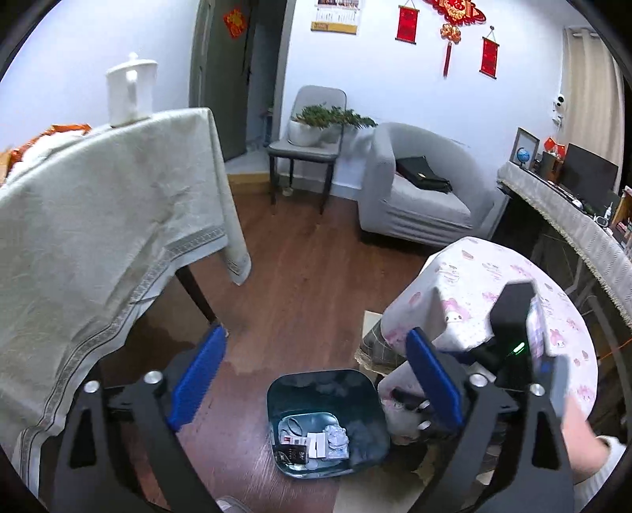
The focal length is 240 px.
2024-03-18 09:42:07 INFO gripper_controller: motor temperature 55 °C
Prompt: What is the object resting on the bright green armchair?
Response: The armchair is grey rather than bright green, and a black, flat-looking item rests on it.

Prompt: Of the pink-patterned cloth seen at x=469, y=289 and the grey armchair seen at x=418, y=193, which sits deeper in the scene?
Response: The grey armchair.

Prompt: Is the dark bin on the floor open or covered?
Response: The bin is open at the top, with several items visible inside it.

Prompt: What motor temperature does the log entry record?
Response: 55 °C

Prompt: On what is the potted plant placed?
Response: The potted plant is placed on the seat of a chair against the wall.

